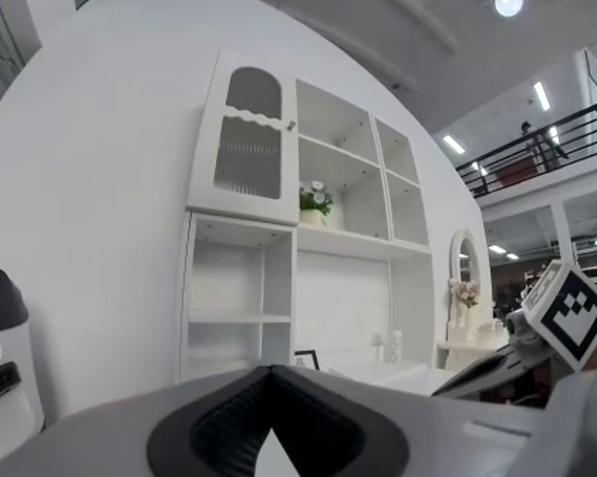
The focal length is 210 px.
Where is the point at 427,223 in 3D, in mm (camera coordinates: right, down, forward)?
(606, -80, 959)

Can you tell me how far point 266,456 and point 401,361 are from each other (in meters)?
0.83

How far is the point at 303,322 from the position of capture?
808mm

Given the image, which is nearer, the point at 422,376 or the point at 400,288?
the point at 422,376

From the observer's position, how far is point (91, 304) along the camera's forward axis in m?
0.47

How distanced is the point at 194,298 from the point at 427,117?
20.910ft

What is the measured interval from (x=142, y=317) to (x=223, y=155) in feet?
1.82

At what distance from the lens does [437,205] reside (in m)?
1.64

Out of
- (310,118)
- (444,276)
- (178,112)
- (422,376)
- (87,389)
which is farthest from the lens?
(444,276)

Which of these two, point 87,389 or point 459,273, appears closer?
point 87,389

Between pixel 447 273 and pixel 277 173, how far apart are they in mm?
1565

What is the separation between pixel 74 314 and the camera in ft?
1.43

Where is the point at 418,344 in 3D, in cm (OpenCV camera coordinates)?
(57.6, 47.8, 88.0)

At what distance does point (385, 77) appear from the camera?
4356mm

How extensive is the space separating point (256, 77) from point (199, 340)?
36.44 inches

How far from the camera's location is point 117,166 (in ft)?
1.97

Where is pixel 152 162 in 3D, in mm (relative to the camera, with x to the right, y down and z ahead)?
(-520, -294, 669)

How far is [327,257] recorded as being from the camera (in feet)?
3.07

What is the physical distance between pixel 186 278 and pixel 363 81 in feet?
6.47

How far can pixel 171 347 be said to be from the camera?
562 mm

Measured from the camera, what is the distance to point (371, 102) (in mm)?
1530

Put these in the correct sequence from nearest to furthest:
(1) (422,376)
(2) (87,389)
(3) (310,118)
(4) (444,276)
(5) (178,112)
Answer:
1. (2) (87,389)
2. (1) (422,376)
3. (5) (178,112)
4. (3) (310,118)
5. (4) (444,276)

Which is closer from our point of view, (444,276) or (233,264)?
(233,264)
